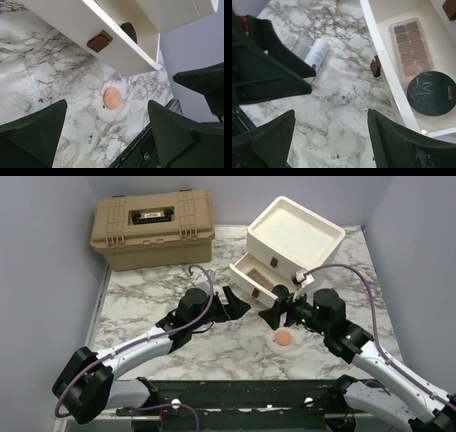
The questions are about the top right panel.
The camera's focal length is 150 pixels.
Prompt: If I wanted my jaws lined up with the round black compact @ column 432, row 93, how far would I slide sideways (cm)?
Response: My estimate is 13.5 cm right.

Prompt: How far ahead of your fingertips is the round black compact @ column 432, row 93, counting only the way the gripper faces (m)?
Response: 0.048 m more.

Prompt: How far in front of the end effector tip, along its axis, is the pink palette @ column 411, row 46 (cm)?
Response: Still 15.2 cm.

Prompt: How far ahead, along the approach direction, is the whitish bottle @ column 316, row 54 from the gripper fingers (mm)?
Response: It's 251 mm.

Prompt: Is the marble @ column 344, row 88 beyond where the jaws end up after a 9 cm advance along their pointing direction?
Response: yes

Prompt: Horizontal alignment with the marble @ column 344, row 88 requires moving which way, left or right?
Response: Right, I think.

